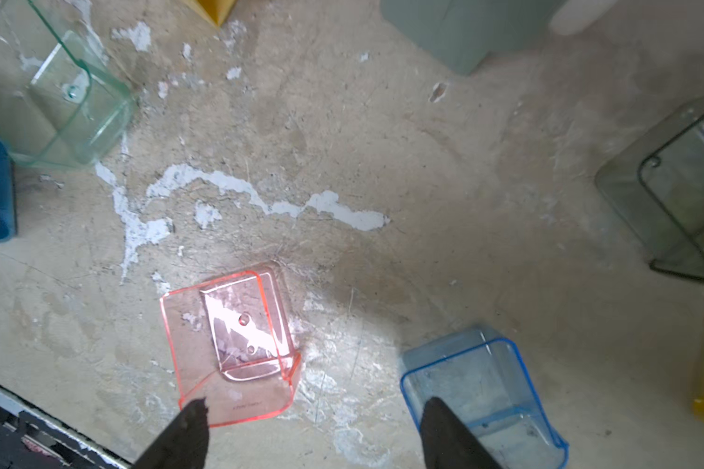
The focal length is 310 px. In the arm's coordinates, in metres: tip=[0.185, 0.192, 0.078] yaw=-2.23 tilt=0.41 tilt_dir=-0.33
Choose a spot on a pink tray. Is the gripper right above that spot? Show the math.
Pink tray: pixel (234, 336)
Going straight down, the gripper lands at: (333, 329)
Error right in the image ≈ -0.054 m
Error up in the image ≈ -0.007 m
Image right, in the arm's axes = (cos(yaw), sin(yaw)) = (cos(-2.23), sin(-2.23)) = (-0.612, -0.790)
Image up, in the arm's axes = (-sin(yaw), cos(yaw)) = (0.790, -0.612)
Move = error right · image right + error up · image up = -0.054 · (-0.612, -0.790) + (-0.007) · (0.790, -0.612) = (0.028, 0.047) m
New position = tip + move = (0.185, 0.192) + (0.028, 0.047) = (0.213, 0.239) m
Length of the move = √(0.028² + 0.047²) = 0.055 m
Lined up (within 0.02 m)? 0.055 ≥ 0.02, so no
